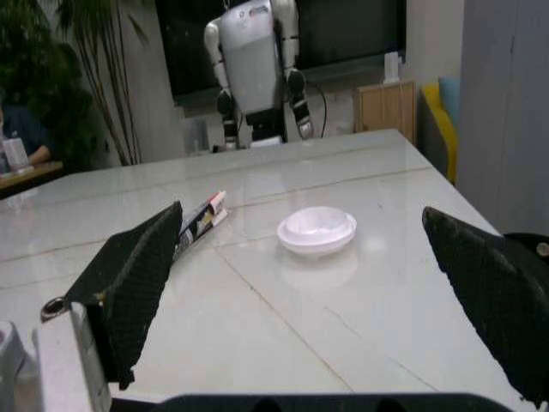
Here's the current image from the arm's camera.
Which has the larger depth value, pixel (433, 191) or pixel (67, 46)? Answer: Pixel (67, 46) is more distant.
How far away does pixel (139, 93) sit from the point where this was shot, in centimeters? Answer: Depth: 271 centimeters.
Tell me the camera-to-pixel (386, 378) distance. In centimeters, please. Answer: Roughly 19 centimeters.
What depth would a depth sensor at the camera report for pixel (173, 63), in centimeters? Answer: The depth is 240 centimeters.
